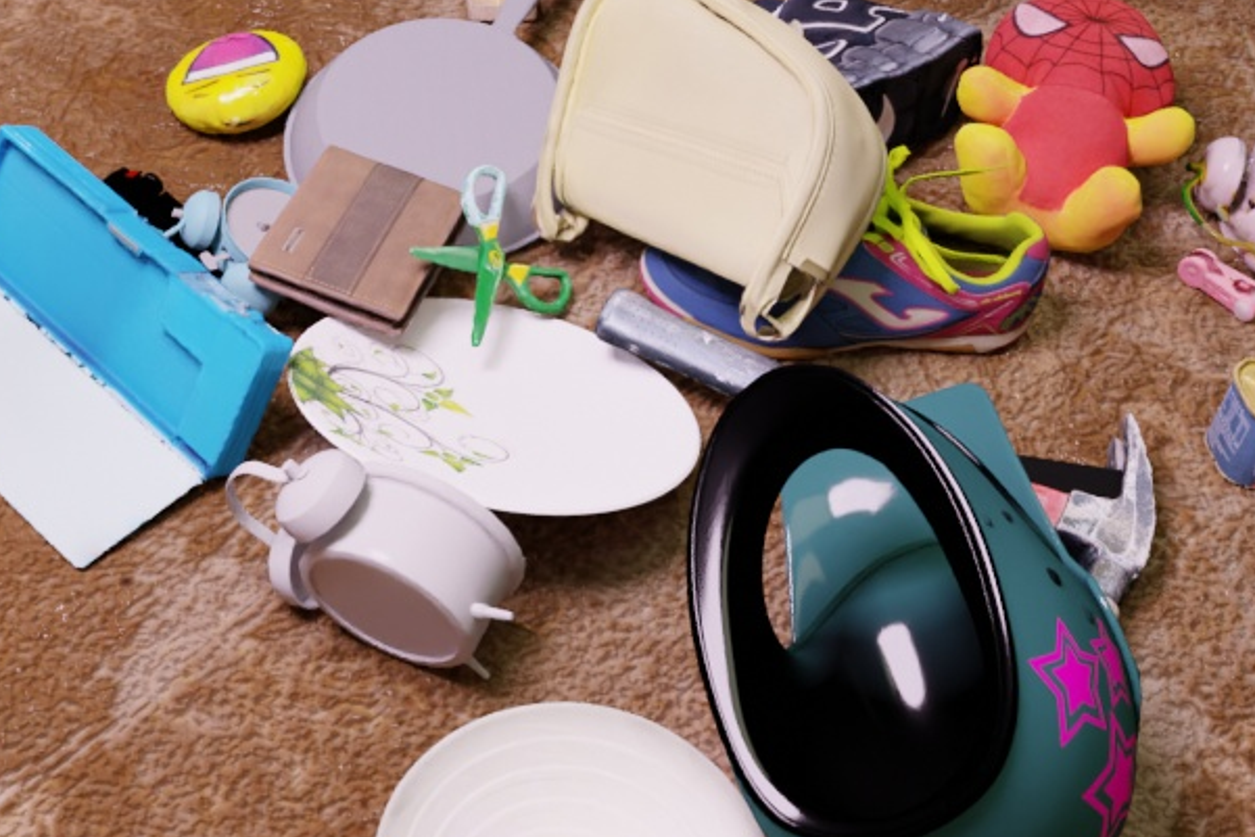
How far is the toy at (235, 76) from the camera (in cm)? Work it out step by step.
Edge pixels: (165, 82), (305, 82)
True size across the view ≈ 9.3 cm
Size in pixels = 305 - 165 = 140 px
Focal length ≈ 1920 px
Depth = focal length · true size / size in pixels = 1920 · 9.3 / 140 = 127.5 cm
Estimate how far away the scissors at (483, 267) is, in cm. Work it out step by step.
Edge pixels: (470, 170), (563, 315)
True size across the view ≈ 10.1 cm
Size in pixels = √((563 - 470)² + (315 - 170)²) = 172 px
Depth = focal length · true size / size in pixels = 1920 · 10.1 / 172 = 112.7 cm
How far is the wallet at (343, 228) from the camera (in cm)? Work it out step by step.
Edge pixels: (275, 220), (427, 281)
True size across the view ≈ 9.6 cm
Size in pixels = √((427 - 275)² + (281 - 220)²) = 164 px
Depth = focal length · true size / size in pixels = 1920 · 9.6 / 164 = 112.4 cm
